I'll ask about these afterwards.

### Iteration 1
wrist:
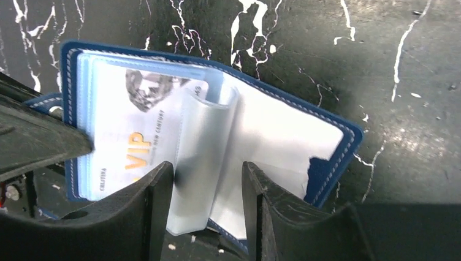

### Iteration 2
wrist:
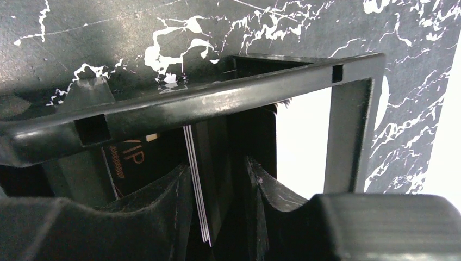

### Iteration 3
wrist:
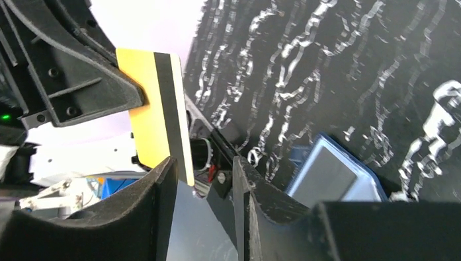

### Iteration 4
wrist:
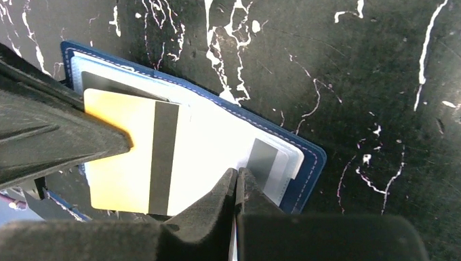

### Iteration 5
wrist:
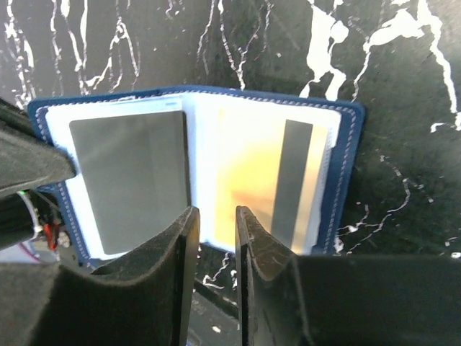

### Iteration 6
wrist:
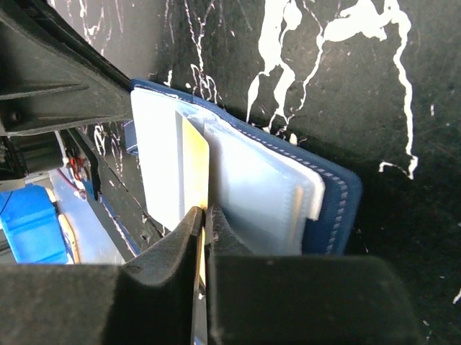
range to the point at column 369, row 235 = 0.11 m.
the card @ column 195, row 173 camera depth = 0.16 m.
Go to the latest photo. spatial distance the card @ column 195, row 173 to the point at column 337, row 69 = 0.09 m.
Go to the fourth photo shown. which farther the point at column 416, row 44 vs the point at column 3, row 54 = The point at column 3, row 54.
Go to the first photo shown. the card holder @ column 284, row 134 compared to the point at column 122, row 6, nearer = The card holder @ column 284, row 134.
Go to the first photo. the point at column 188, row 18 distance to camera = 0.17 m.
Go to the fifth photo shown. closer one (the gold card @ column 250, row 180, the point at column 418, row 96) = The point at column 418, row 96.
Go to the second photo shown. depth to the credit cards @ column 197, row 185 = 0.14 m.
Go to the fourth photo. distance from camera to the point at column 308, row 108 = 0.13 m.
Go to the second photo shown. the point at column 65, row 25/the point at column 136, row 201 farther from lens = The point at column 65, row 25.
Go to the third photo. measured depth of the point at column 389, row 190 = 0.28 m.
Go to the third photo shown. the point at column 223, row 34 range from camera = 0.58 m.
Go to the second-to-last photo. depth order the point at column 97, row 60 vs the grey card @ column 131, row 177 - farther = The point at column 97, row 60.
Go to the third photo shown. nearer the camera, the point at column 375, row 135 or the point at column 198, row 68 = The point at column 375, row 135.
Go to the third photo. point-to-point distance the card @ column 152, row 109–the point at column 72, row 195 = 1.39 m.
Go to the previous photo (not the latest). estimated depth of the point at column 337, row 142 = 0.14 m.
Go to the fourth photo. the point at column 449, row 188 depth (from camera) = 0.10 m.
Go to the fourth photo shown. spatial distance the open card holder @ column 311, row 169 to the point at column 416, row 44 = 0.07 m.
